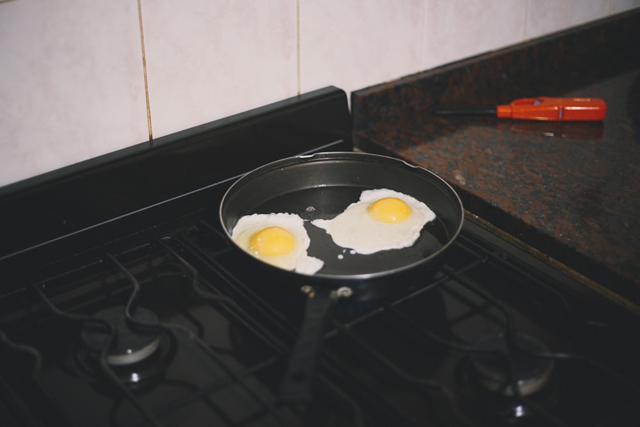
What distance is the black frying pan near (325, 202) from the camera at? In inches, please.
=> 41.2 inches.
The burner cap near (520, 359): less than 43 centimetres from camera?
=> No.
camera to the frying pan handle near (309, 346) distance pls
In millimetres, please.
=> 802 millimetres.
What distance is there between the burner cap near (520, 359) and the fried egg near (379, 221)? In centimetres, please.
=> 22.9 centimetres.
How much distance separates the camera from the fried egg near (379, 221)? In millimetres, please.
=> 1003 millimetres.
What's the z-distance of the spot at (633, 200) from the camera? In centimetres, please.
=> 103.4 centimetres.
